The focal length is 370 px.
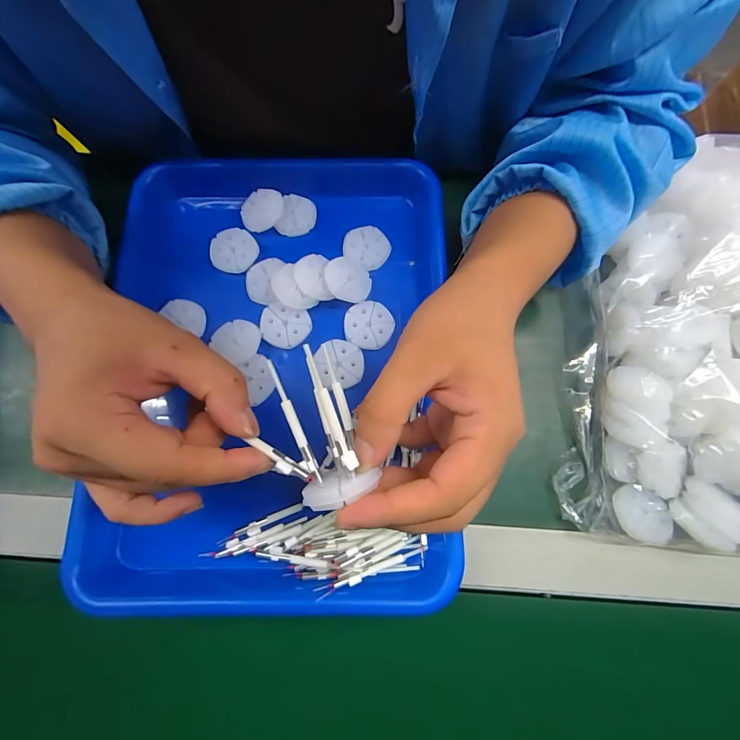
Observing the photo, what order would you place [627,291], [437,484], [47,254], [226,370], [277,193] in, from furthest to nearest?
[277,193], [627,291], [47,254], [226,370], [437,484]

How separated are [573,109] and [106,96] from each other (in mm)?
322

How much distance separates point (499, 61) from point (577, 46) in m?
0.04

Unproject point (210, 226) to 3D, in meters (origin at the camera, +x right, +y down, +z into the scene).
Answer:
(-0.142, -0.127, 0.327)

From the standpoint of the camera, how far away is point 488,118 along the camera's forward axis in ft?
0.89

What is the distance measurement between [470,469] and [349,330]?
0.16 meters

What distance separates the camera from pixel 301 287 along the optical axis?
0.28m

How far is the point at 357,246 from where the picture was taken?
0.30 m

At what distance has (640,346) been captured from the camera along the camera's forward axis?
0.826 ft

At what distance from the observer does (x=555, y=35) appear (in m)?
0.20

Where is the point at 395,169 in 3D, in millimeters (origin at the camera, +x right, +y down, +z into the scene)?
(21, -166, 303)

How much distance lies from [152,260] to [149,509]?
0.658ft

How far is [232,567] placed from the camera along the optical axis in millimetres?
251

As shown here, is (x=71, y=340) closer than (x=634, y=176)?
Yes

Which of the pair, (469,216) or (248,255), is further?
(248,255)

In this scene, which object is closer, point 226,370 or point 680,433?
point 226,370

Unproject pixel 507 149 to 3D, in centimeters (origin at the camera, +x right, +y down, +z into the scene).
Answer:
(10.0, -16.1, 26.7)

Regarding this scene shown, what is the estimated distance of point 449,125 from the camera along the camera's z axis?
10.94 inches

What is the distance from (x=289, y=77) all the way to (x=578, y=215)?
0.785ft

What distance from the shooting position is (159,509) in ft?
0.67

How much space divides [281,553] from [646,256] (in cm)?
33.1

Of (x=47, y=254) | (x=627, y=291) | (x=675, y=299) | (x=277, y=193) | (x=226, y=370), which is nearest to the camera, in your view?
(x=226, y=370)

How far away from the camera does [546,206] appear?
0.744ft
